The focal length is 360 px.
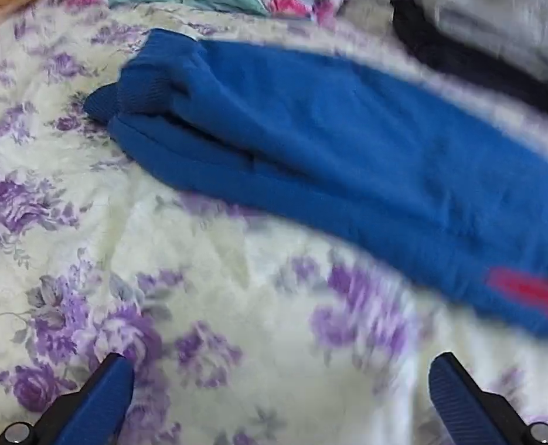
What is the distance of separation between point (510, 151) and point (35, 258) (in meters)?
0.303

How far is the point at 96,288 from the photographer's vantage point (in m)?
0.106

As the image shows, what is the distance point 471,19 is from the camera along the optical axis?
383 millimetres

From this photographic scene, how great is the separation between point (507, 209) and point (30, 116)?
0.286 meters

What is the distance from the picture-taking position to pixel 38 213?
12.1 centimetres

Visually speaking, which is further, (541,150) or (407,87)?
(541,150)

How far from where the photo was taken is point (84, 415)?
67 mm

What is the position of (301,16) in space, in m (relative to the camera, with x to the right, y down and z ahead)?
(0.033, -0.260, 0.398)

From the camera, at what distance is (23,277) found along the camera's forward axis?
0.326ft

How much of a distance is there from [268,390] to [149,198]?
0.089 metres

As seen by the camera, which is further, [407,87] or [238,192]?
[407,87]

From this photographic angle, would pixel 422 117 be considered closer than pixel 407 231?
No

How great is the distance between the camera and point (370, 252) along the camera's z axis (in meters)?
0.137

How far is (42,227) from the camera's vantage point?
0.117m

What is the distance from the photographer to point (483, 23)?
38.4 centimetres

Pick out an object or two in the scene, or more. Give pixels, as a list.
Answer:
- pants [344, 163]
- purple-flowered bedspread [168, 340]

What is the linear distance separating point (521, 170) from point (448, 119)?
69 millimetres

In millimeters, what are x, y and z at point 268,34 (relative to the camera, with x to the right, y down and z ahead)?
(-6, -186, 321)
